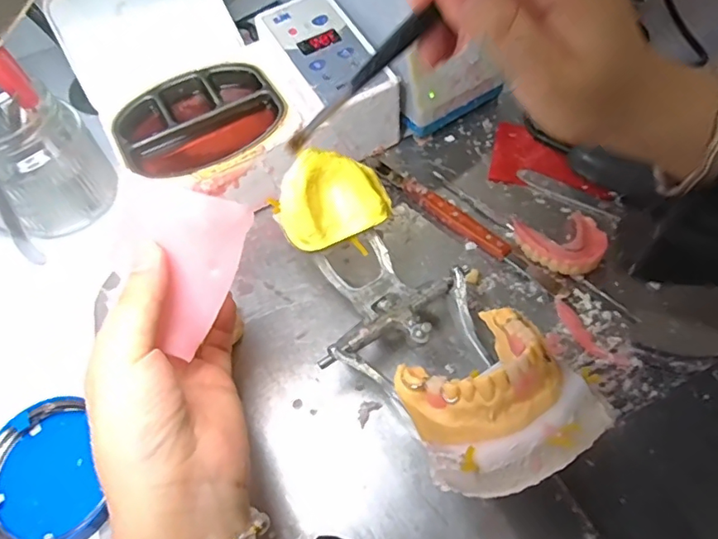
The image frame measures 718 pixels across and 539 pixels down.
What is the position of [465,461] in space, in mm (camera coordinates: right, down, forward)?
(42, 76, 213)

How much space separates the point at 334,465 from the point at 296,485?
0.88 inches

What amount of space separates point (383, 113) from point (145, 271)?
0.216 metres

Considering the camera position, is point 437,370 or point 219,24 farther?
point 219,24

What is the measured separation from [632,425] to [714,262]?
0.320ft

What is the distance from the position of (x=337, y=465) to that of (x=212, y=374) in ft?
0.279

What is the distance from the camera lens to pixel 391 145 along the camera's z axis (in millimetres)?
404

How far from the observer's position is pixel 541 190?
1.235 feet

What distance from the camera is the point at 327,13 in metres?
0.389

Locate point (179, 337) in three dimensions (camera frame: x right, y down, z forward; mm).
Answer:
(-82, 31, 244)

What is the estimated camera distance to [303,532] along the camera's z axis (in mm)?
272

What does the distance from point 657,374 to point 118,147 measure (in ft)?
1.150

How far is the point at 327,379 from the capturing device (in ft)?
1.031

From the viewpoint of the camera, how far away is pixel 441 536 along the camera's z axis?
26.8 cm

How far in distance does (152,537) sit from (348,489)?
0.116 meters

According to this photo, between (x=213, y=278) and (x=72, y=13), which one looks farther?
(x=72, y=13)

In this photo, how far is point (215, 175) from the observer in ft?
1.109

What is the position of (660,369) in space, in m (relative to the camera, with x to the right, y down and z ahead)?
(0.158, 0.053, 0.282)

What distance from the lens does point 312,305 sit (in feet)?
1.121

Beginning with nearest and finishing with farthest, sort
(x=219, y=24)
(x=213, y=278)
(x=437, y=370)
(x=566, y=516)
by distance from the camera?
(x=213, y=278)
(x=566, y=516)
(x=437, y=370)
(x=219, y=24)

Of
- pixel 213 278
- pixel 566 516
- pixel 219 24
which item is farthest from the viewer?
pixel 219 24

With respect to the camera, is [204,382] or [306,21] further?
[306,21]

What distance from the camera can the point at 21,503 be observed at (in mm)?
291
